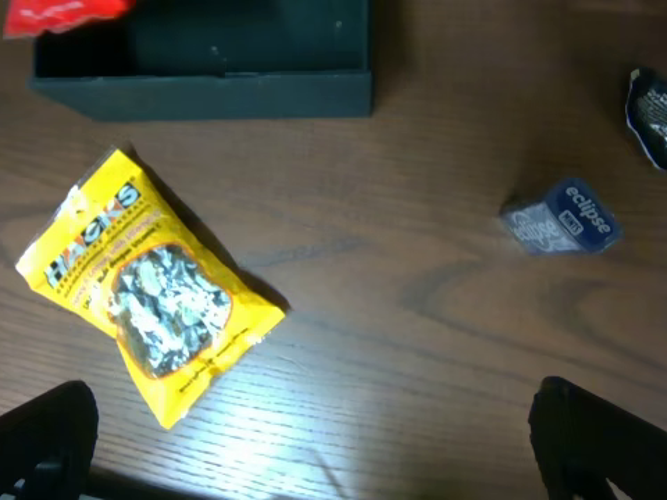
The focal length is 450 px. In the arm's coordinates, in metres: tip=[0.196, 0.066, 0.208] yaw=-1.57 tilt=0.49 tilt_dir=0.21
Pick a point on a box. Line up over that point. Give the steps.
Box: pixel (195, 60)
Going straight down, the gripper lands at: (347, 314)
Gap right in the image ≈ -0.109 m
Gap up in the image ≈ 0.182 m
Image right, in the arm's axes = (cos(yaw), sin(yaw)) = (cos(-1.57), sin(-1.57)) = (0.001, -1.000)
Image up, in the arm's axes = (-sin(yaw), cos(yaw)) = (1.000, 0.001)
Move = gap right × image right + gap up × image up = -0.109 × (0.001, -1.000) + 0.182 × (1.000, 0.001) = (0.182, 0.109) m
Goal = tip + move = (0.196, 0.066) + (0.182, 0.109) = (0.378, 0.175) m
Length of the move = √(0.182² + 0.109²) = 0.212 m
Lined up to begin with (within 0.02 m)? 0.212 ≥ 0.02, so no
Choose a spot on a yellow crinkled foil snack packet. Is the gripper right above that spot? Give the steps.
Yellow crinkled foil snack packet: pixel (114, 263)
Going straight down, the gripper lands at: (347, 314)
Gap right in the image ≈ -0.152 m
Gap up in the image ≈ 0.035 m
Image right, in the arm's axes = (cos(yaw), sin(yaw)) = (cos(-1.57), sin(-1.57)) = (0.001, -1.000)
Image up, in the arm's axes = (-sin(yaw), cos(yaw)) = (1.000, 0.001)
Move = gap right × image right + gap up × image up = -0.152 × (0.001, -1.000) + 0.035 × (1.000, 0.001) = (0.035, 0.152) m
Goal = tip + move = (0.196, 0.066) + (0.035, 0.152) = (0.231, 0.218) m
Length of the move = √(0.035² + 0.152²) = 0.156 m
Lined up (within 0.02 m)? 0.156 ≥ 0.02, so no
